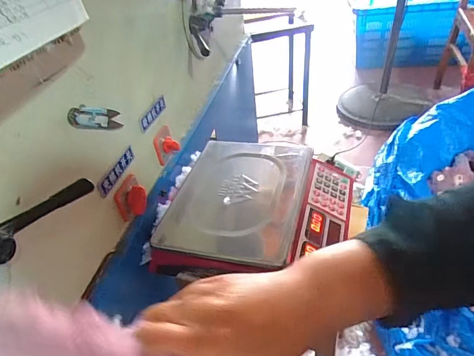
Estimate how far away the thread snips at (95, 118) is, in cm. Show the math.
Opposite edges: (67, 118), (123, 124)
Physical size ≈ 8.0 cm
Size in the image = √((123 − 67)² + (124 − 118)²) = 56 px
Focal length ≈ 370 px
Depth = focal length × physical size ÷ size in the image = 370 × 8.0 ÷ 56 = 52.9 cm
